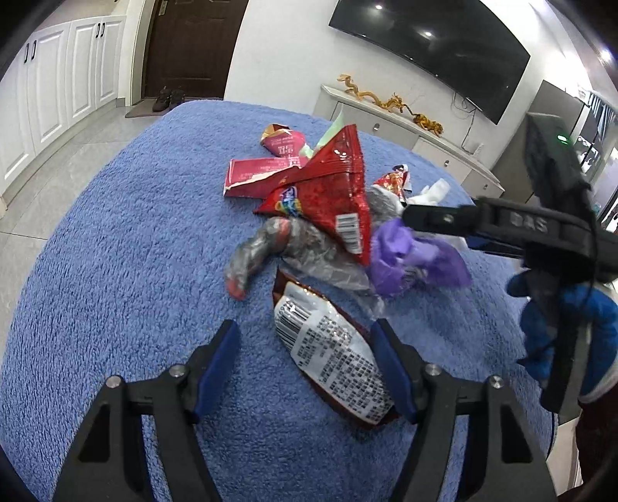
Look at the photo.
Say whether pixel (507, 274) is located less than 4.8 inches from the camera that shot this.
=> no
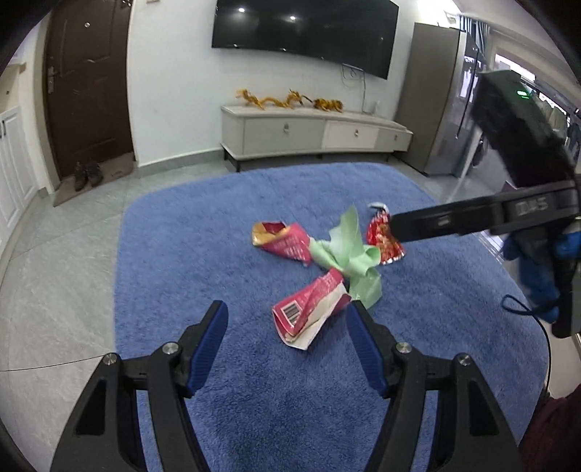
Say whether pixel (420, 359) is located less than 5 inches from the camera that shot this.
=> yes
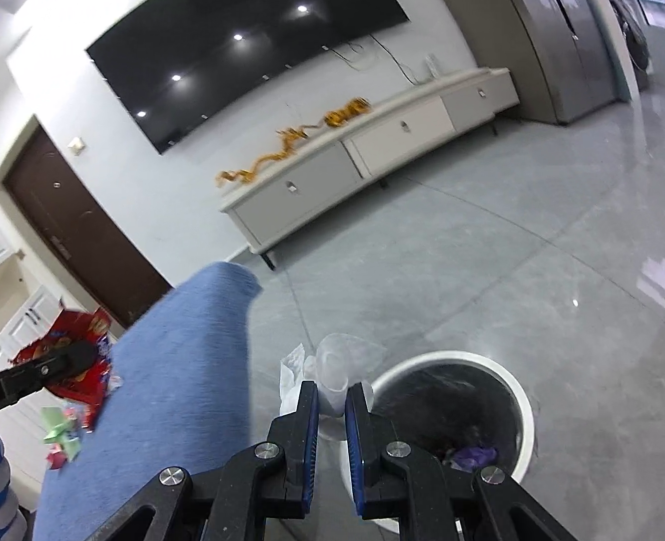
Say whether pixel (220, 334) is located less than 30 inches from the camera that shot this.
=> yes
